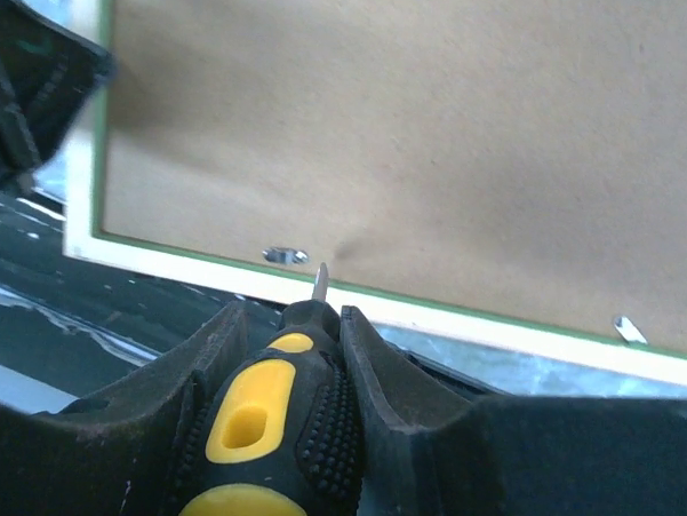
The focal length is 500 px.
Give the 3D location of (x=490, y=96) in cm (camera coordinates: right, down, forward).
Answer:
(7.0, -7.7, 23.9)

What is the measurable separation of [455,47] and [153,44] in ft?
0.488

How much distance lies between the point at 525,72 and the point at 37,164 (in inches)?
8.61

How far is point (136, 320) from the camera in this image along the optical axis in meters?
0.301

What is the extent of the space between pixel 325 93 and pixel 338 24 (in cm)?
3.2

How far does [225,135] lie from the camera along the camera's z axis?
0.253 m

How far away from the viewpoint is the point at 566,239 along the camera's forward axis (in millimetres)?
261

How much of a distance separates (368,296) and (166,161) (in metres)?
0.131

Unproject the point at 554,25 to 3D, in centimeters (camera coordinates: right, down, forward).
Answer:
(9.6, -10.5, 22.8)

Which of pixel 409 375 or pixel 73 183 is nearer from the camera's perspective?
pixel 409 375

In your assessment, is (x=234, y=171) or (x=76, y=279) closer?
(x=234, y=171)

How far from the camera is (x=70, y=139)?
25.8 centimetres

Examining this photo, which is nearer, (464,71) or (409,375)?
(409,375)

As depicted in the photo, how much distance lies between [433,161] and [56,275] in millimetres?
233

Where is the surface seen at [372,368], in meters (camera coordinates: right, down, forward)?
(0.005, 0.020, 0.092)

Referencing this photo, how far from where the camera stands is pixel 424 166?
252 millimetres

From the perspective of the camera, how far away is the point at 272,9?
232 mm

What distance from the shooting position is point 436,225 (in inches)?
10.30

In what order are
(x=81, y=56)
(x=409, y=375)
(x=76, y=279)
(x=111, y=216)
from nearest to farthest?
(x=409, y=375)
(x=81, y=56)
(x=111, y=216)
(x=76, y=279)

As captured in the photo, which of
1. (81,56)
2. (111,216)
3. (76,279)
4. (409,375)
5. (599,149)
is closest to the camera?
(409,375)

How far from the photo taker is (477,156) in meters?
0.249

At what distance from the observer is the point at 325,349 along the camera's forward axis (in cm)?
10.8

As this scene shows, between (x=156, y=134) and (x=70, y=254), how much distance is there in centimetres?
8.6
